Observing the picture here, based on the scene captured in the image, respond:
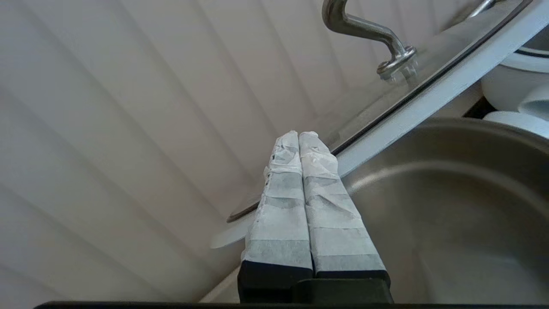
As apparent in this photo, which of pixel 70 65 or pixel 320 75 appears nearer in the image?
pixel 70 65

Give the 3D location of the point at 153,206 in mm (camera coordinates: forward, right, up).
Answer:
(365, -160, -63)

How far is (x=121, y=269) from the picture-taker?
1.235 feet

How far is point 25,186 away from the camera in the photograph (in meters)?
0.288

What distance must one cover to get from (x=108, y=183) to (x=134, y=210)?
50 millimetres

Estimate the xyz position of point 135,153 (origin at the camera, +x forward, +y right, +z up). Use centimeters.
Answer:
(32.5, -16.4, 0.5)

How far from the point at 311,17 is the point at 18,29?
308 millimetres

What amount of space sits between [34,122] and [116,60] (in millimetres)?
98

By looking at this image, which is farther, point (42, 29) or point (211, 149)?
point (211, 149)

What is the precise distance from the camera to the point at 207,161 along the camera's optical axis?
15.08 inches

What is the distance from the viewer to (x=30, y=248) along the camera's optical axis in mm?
313

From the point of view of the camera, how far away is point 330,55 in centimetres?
40.7

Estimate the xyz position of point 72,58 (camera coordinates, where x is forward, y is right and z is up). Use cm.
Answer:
(26.2, -19.3, 9.5)

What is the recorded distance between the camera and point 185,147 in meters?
0.355

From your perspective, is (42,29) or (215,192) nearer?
(42,29)

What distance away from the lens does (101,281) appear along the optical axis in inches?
14.47

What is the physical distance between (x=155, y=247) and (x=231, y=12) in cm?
32.5

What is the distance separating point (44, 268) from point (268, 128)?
1.079 ft

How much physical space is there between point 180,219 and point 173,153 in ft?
0.344

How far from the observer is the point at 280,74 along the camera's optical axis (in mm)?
380

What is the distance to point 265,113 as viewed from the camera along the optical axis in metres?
0.398
